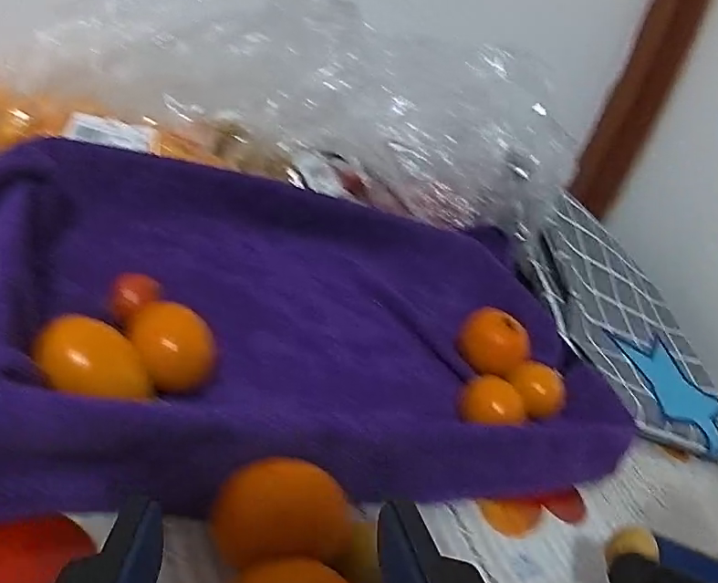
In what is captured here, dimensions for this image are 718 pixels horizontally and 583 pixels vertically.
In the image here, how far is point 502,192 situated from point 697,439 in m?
0.269

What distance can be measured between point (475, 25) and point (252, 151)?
333 millimetres

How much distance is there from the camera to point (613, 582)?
0.190 meters

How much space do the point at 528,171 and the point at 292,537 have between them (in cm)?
40.5

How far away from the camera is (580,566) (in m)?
0.234

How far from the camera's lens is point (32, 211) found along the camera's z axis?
21.7 centimetres

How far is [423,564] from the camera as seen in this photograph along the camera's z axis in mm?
90

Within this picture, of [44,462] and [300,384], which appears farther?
[300,384]

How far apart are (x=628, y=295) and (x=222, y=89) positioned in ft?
1.437

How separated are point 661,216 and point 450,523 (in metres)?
0.654

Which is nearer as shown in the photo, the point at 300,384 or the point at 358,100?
the point at 300,384

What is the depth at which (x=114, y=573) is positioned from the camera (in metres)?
0.077

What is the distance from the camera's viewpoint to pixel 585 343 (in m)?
0.422

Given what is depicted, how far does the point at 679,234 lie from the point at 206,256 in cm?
65.1

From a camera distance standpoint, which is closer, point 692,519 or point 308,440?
point 308,440

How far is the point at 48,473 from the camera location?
0.132 metres

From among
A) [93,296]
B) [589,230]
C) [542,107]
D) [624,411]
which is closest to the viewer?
[93,296]

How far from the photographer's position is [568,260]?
1.582 feet

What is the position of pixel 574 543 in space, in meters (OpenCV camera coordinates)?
(0.112, 0.120, 0.246)

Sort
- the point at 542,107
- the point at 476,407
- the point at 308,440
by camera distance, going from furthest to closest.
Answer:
the point at 542,107 > the point at 476,407 > the point at 308,440

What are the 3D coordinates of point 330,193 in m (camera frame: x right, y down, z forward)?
(-0.020, -0.073, 0.415)

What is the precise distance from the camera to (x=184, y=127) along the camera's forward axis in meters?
0.371

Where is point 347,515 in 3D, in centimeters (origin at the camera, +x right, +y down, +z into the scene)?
(-0.2, 6.6, 15.9)
